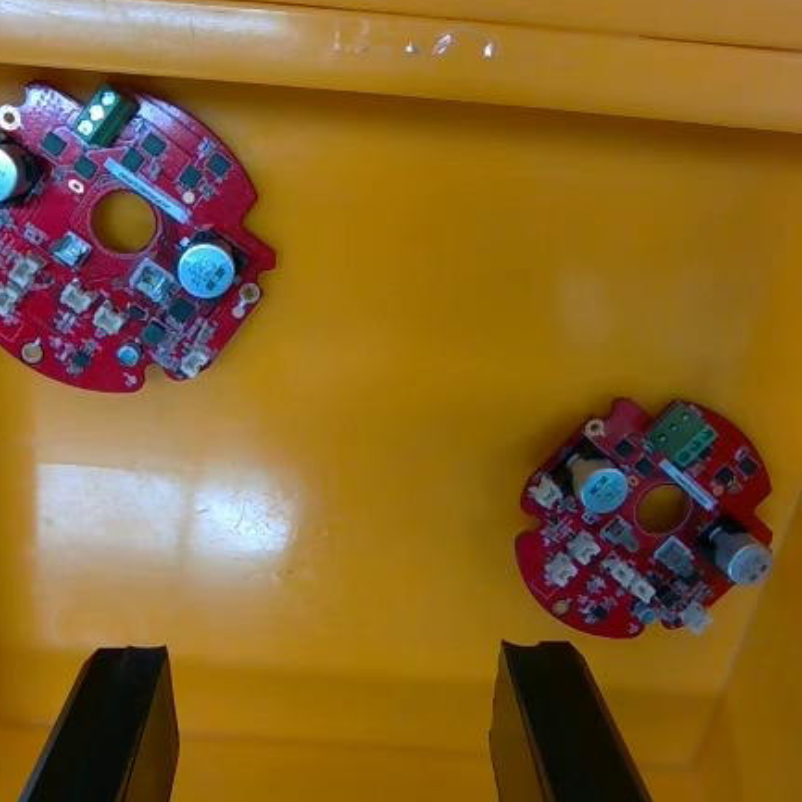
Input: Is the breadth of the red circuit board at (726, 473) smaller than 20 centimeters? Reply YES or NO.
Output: YES
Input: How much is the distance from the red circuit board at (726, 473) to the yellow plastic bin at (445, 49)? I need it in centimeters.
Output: About 18.7 centimeters
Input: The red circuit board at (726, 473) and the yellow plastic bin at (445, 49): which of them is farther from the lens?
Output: The red circuit board
